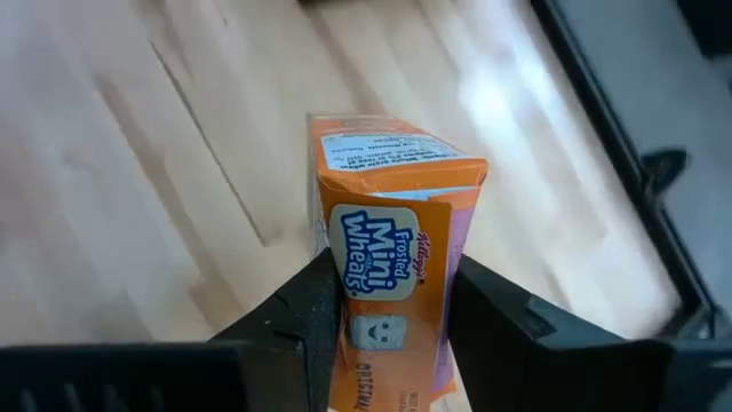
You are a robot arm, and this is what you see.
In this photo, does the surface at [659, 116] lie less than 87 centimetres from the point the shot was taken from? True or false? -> true
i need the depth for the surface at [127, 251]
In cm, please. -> 24 centimetres
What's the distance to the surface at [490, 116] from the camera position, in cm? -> 36 centimetres
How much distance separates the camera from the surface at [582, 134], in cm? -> 39 centimetres
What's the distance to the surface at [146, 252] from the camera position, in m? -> 0.25 metres
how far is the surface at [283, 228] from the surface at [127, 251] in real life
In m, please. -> 0.10 metres
